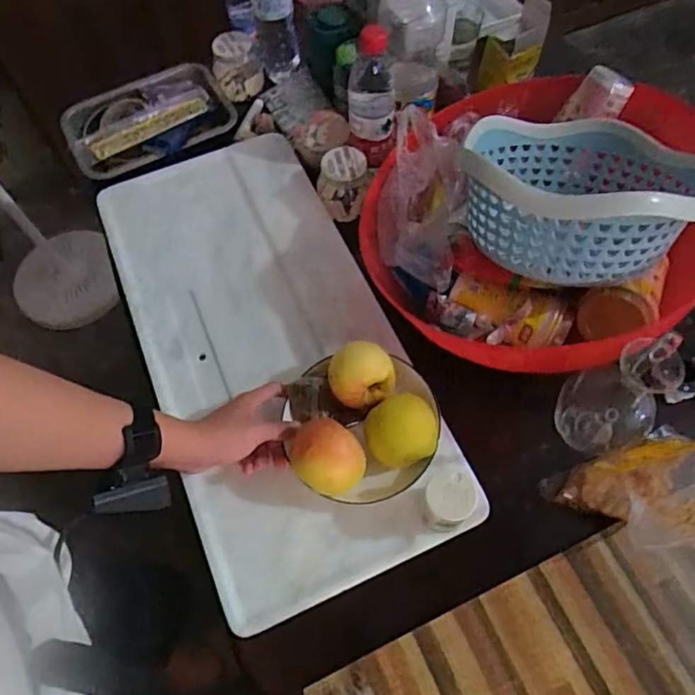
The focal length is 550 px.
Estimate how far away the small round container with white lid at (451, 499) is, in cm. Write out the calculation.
Edge pixels: (452, 469), (452, 528)
Physical span ~ 5.9 cm
Span in the image = 528 - 469 = 59 px
Distance = focal length * physical span / span in the image = 550 * 5.9 / 59 = 55.0 cm
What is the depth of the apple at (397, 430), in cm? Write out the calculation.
Edge pixels: (402, 392), (402, 468)
Physical span ~ 7.9 cm
Span in the image = 468 - 392 = 76 px
Distance = focal length * physical span / span in the image = 550 * 7.9 / 76 = 57.2 cm
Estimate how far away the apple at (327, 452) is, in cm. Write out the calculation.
Edge pixels: (298, 427), (356, 485)
Physical span ~ 8.4 cm
Span in the image = sqrt((356 - 298)**2 + (485 - 427)**2) = 82 px
Distance = focal length * physical span / span in the image = 550 * 8.4 / 82 = 56.3 cm
